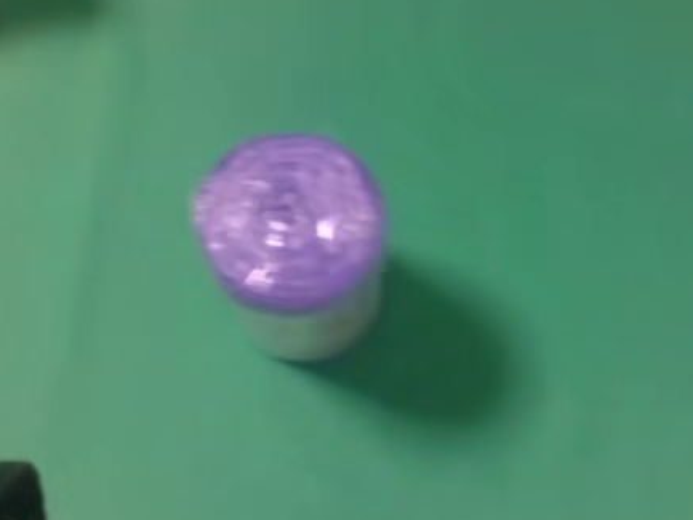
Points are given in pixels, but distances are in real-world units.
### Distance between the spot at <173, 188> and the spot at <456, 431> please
0.170m

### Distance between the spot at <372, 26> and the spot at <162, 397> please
0.203m

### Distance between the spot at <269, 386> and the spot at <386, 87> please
0.153m

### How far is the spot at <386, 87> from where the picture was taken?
0.468m

